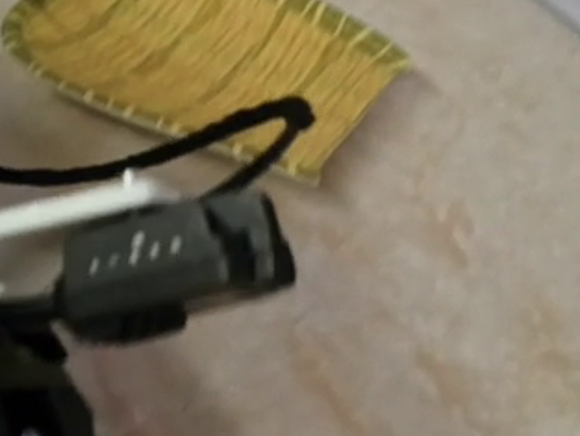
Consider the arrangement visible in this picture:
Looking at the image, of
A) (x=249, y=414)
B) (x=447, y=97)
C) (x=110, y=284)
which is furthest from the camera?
(x=447, y=97)

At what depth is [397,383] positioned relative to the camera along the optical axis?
1.370ft

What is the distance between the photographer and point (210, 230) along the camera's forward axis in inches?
8.54

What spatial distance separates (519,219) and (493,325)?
7.9 centimetres

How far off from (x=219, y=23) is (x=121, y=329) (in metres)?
0.373

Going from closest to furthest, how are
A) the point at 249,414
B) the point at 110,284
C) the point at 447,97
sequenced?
the point at 110,284
the point at 249,414
the point at 447,97

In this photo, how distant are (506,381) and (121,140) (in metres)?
0.239

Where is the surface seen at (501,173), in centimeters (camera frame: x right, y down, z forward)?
(12.0, -2.5, 52.8)

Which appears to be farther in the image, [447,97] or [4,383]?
[447,97]

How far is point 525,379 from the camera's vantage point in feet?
1.404

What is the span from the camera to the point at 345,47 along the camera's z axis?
548mm

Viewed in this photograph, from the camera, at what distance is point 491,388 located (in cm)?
42.2

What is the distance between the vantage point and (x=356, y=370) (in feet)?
1.378

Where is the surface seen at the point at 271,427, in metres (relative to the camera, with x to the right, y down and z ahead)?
(-0.008, 0.088, 0.394)

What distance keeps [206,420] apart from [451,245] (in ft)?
0.542

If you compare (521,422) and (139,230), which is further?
(521,422)

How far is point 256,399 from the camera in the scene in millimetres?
403

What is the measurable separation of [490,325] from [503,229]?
69 millimetres

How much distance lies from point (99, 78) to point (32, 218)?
31.7 centimetres

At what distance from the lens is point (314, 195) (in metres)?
0.496

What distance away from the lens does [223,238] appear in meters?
0.218

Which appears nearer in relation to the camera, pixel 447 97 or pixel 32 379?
pixel 32 379

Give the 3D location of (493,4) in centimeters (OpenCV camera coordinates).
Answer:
(14.5, -15.2, 65.8)
